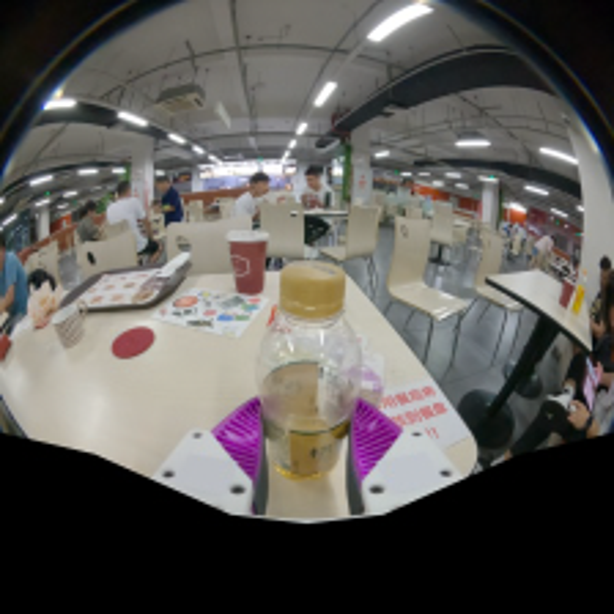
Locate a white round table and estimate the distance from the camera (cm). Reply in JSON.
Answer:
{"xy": [124, 385], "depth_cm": 23.8}

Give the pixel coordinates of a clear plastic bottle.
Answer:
(305,371)

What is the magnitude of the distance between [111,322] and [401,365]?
0.550 m

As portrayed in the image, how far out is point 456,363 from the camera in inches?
58.15

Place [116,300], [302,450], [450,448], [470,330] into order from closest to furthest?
[302,450] < [450,448] < [116,300] < [470,330]

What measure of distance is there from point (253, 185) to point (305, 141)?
21.510 ft

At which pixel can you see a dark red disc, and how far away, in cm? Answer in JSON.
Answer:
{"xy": [132, 344], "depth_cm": 31.6}

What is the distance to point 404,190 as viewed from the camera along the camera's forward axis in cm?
698.6

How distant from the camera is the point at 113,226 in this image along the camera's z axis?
1629 millimetres

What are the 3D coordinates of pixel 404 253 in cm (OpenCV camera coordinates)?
(56.6, -30.8, 131.5)

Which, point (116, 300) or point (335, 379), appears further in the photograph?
point (116, 300)

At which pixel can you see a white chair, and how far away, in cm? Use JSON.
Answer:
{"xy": [418, 275], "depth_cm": 144.9}

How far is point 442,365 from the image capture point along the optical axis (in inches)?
57.65

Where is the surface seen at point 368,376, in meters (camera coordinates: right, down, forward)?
(0.068, 0.080, 0.257)

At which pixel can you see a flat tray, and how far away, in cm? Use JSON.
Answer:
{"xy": [116, 283], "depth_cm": 52.9}

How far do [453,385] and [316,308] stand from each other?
1.605 m

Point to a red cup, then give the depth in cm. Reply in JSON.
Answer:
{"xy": [248, 264], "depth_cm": 46.7}

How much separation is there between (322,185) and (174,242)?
2.331 m

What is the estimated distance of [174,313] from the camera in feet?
1.364

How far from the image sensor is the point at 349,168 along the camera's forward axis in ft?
20.524

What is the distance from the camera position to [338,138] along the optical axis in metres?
6.135

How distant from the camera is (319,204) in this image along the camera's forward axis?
2590mm

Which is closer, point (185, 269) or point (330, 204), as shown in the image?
point (185, 269)
